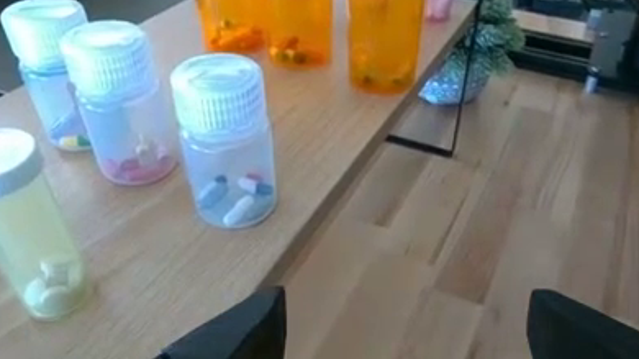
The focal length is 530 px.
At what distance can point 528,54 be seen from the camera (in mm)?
636

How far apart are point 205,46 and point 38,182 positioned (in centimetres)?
20.5

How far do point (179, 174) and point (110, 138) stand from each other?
33 mm

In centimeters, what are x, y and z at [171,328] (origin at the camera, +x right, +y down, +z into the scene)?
(-5.0, 5.1, 18.2)

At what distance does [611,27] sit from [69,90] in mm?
649

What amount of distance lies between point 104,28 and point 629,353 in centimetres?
21.8

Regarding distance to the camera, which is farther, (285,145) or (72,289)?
(285,145)

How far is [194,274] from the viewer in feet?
0.66

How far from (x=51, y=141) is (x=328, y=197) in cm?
14.0

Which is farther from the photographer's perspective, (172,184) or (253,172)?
(172,184)

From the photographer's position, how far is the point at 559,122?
1.784ft

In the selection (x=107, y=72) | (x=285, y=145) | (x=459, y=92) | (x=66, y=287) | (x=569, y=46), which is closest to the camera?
(x=66, y=287)

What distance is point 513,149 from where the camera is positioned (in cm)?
50.8

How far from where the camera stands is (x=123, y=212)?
0.23 meters

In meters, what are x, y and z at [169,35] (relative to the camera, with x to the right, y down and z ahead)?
(-0.097, -0.094, 0.366)

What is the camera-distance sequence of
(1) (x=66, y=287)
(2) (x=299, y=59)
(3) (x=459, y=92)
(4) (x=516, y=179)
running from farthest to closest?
(3) (x=459, y=92), (4) (x=516, y=179), (2) (x=299, y=59), (1) (x=66, y=287)

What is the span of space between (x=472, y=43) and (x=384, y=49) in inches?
7.75

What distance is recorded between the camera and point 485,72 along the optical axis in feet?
1.68

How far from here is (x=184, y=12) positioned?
39.8 centimetres

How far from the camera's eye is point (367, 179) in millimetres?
478

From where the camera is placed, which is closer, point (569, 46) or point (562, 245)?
point (562, 245)

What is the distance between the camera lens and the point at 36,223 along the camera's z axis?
16.8 centimetres

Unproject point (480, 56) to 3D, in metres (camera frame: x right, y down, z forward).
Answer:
(0.154, -0.117, 0.504)
